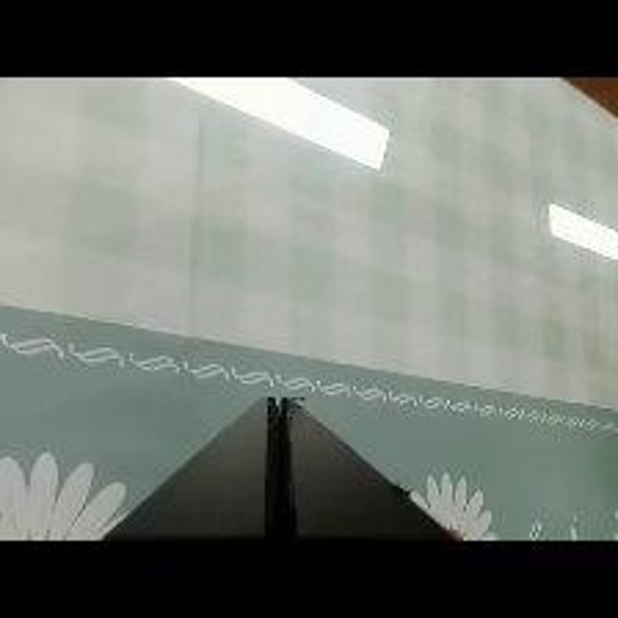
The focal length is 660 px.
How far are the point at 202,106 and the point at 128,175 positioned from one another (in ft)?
0.262

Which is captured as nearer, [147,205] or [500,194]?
[147,205]

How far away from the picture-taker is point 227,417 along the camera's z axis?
40.2 centimetres

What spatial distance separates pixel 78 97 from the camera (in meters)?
0.379

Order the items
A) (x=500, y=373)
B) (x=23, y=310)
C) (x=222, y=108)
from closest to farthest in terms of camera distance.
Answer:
(x=23, y=310)
(x=222, y=108)
(x=500, y=373)

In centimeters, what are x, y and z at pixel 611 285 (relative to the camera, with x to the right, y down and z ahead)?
(36.7, -3.9, 75.3)

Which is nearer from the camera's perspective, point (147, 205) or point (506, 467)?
point (147, 205)

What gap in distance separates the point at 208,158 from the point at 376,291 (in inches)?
6.48

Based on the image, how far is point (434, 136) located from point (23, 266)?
388 millimetres

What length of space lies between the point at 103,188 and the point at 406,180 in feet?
0.897

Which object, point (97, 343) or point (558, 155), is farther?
point (558, 155)

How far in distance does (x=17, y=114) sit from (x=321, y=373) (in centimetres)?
24.5

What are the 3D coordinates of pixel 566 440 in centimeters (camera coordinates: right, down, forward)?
(26.8, 11.6, 63.6)

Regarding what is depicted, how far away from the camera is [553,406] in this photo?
63.1cm

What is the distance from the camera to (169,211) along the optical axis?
40.4 centimetres

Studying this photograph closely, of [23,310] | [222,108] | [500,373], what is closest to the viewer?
[23,310]

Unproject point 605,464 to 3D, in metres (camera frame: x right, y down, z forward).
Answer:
(0.322, 0.148, 0.673)

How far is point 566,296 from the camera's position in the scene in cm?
68.6

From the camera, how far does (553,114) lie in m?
0.737

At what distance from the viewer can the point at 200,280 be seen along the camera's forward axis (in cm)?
40.8

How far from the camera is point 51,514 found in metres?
0.327

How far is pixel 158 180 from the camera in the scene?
40.2 cm

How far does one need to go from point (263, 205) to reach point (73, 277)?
147 mm
